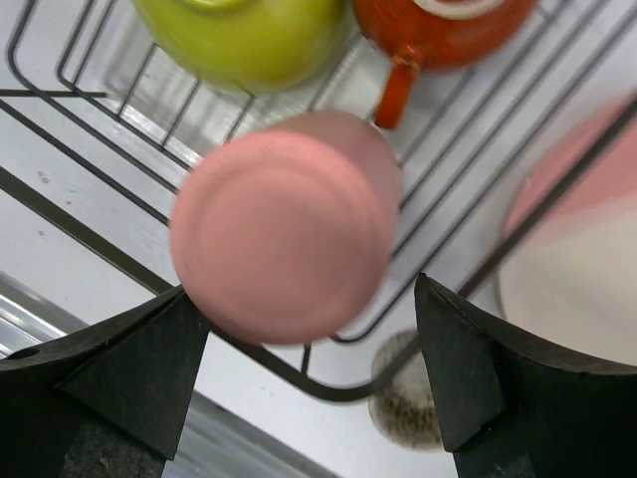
Input: What left-right shift would put the TCP in line with the red-brown mug @ column 439, row 35? Tell me briefly.
Output: Probably 5.0 cm right.
Input: how far forward along the tool axis is the red-brown mug @ column 439, row 35 relative to the finger tips
Tell me briefly.
Output: 8.1 cm.
